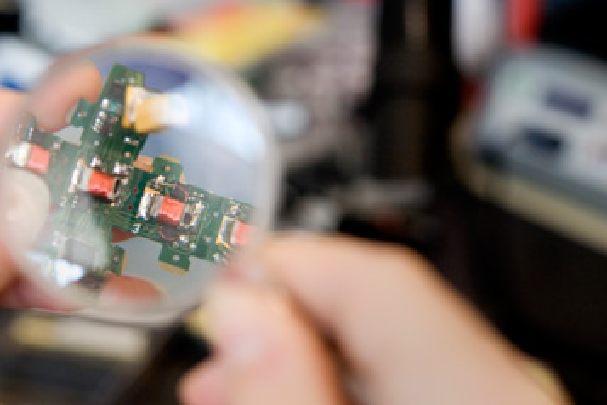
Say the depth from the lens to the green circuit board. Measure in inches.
8.1
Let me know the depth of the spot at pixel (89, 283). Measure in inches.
8.3
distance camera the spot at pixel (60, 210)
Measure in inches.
8.2
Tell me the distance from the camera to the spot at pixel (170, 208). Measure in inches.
8.1
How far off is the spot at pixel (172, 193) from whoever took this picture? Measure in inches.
8.1
